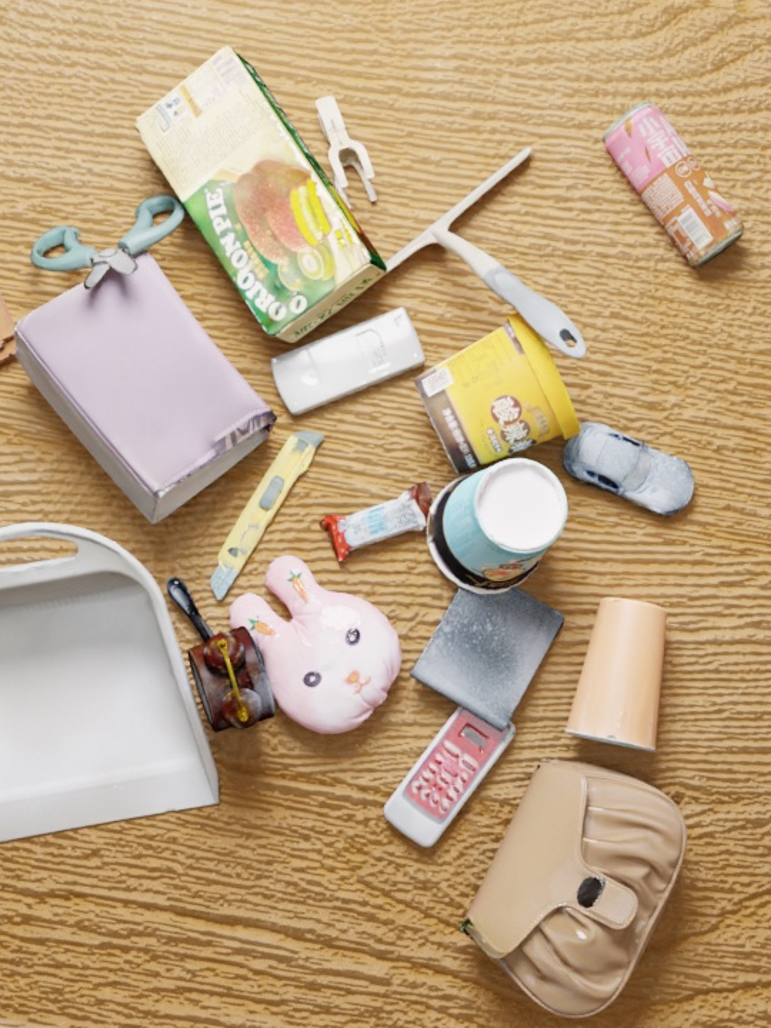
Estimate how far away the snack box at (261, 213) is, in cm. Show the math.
Edges: (181, 82), (338, 312)
Real size ≈ 24.5 cm
Size in the image = √((338 - 181)² + (312 - 82)²) = 278 px
Focal length ≈ 1310 px
Distance from the camera = focal length × real size / size in the image = 1310 × 24.5 / 278 = 115.4 cm
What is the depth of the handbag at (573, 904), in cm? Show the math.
Edges: (630, 776), (525, 994)
Real size ≈ 20.5 cm
Size in the image = √((630 - 525)² + (994 - 776)²) = 242 px
Distance from the camera = focal length × real size / size in the image = 1310 × 20.5 / 242 = 111.0 cm
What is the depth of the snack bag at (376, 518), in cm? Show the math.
Edges: (331, 540), (431, 500)
Real size ≈ 9.7 cm
Size in the image = √((431 - 331)² + (540 - 500)²) = 108 px
Distance from the camera = focal length × real size / size in the image = 1310 × 9.7 / 108 = 117.7 cm
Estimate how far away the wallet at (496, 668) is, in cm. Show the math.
Edges: (522, 591), (458, 704)
Real size ≈ 11.5 cm
Size in the image = √((522 - 458)² + (704 - 591)²) = 130 px
Distance from the camera = focal length × real size / size in the image = 1310 × 11.5 / 130 = 115.9 cm
